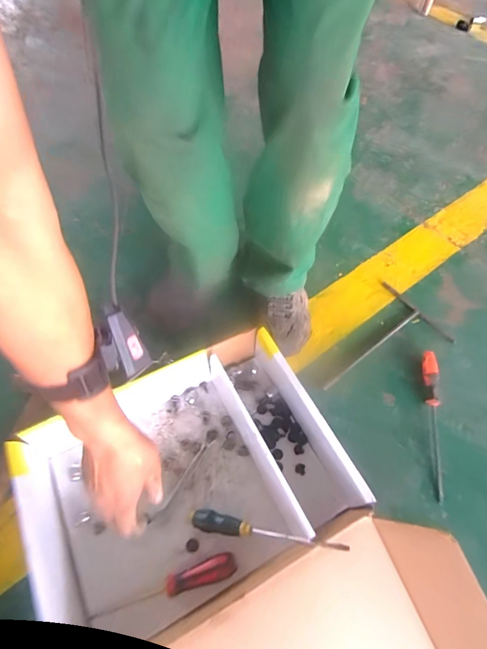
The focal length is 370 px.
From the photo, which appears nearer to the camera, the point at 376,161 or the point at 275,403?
the point at 275,403

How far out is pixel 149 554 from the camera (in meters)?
0.564

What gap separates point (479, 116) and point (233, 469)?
4.302 feet

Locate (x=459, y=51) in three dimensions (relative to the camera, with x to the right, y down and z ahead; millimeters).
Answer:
(813, -1028, 1374)

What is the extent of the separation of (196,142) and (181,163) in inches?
1.31

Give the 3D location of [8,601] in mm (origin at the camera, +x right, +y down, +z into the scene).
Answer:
(-339, 400, 529)

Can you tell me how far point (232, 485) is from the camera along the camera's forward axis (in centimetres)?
61.3

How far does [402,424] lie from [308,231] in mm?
407

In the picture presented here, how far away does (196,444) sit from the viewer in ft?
2.124

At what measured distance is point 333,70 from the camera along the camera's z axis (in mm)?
394

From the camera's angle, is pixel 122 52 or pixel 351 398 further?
pixel 351 398

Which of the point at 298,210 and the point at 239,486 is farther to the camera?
the point at 239,486

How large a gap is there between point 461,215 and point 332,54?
0.761 metres

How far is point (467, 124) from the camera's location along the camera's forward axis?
1147mm

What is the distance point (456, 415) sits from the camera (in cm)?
69.4

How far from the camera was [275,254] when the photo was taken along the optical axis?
2.140 ft

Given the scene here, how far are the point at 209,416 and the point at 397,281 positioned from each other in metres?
0.526

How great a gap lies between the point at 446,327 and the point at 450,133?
0.716 m

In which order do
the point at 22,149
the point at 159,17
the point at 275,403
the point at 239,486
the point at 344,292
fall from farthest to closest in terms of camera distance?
the point at 344,292 > the point at 275,403 > the point at 239,486 > the point at 159,17 > the point at 22,149

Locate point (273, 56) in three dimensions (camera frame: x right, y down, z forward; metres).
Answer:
(0.034, -0.303, 0.412)

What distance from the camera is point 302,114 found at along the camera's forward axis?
408 millimetres

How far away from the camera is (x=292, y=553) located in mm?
507

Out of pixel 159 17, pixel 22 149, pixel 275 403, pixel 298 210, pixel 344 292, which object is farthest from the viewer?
pixel 344 292
